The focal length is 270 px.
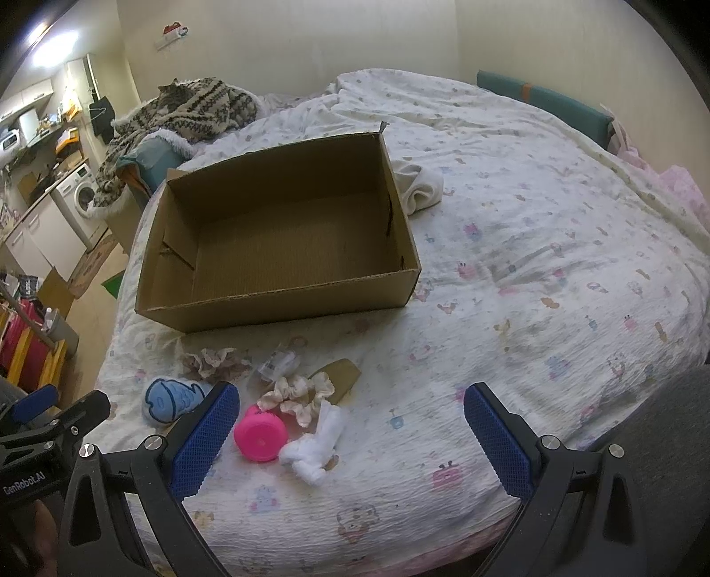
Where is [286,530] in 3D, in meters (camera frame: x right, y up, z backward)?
(-0.048, -0.161, -0.144)

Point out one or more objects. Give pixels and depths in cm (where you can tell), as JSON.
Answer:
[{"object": "pink round toy", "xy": [260, 435], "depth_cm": 19.3}, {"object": "beige lace scrunchie", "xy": [213, 362]}, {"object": "blue fish plush", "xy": [171, 400], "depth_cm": 18.8}, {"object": "small plastic packet", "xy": [280, 362], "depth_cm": 24.6}, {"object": "rolled white cloth", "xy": [422, 187], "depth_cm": 35.5}, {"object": "white sock", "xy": [317, 442], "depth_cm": 18.5}]

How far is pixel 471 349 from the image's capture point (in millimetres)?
230

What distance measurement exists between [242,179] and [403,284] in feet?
0.80

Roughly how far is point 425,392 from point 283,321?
16.8 cm

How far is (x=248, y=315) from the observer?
26.5 cm

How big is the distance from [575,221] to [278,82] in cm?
171.6

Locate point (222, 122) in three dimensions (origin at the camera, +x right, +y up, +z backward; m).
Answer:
(-0.461, 0.658, -0.724)

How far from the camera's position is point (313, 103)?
0.90 metres

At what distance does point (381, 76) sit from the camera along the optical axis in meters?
1.02

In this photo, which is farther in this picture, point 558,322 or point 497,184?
point 497,184

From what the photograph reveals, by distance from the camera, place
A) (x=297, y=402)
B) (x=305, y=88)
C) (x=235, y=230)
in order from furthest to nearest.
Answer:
(x=305, y=88), (x=235, y=230), (x=297, y=402)

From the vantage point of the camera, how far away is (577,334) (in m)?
0.21

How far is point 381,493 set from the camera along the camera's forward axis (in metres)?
0.16

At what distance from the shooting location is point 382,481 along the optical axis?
0.545 feet

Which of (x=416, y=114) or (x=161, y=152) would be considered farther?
(x=416, y=114)

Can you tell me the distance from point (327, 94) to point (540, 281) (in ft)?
4.61

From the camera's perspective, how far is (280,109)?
1.10 m
